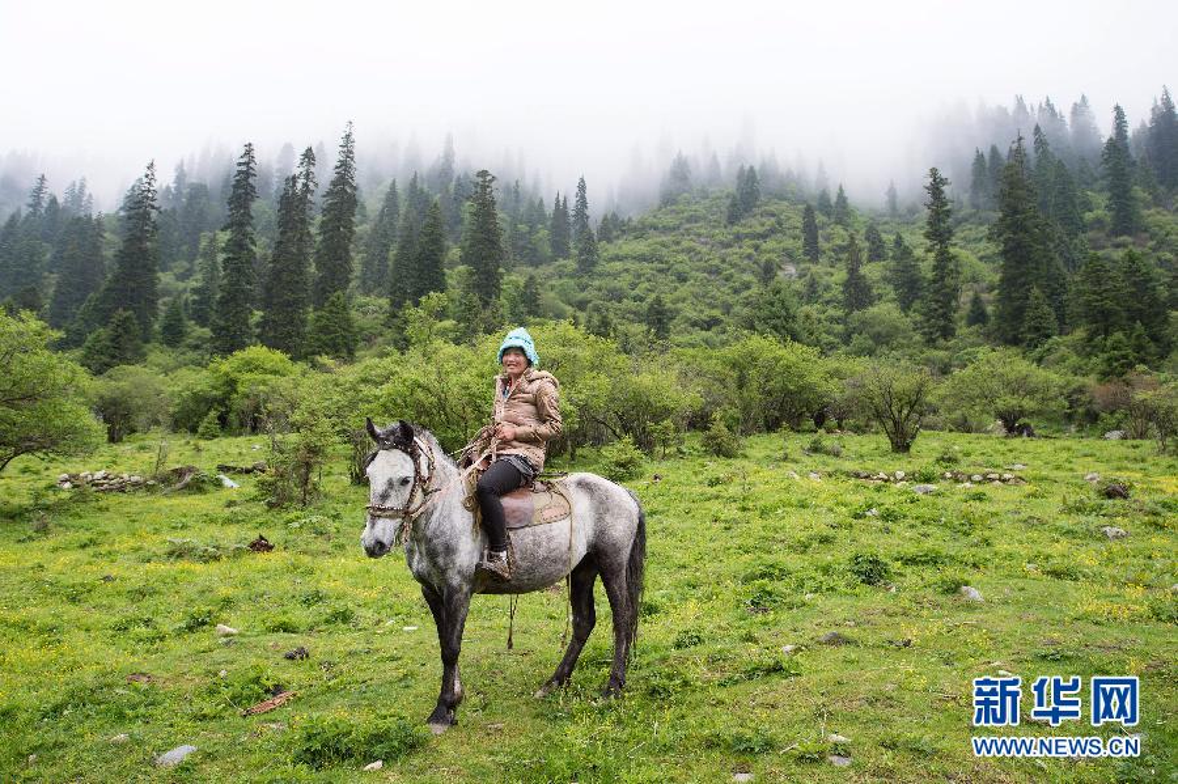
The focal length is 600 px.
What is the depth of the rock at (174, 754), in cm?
590.2
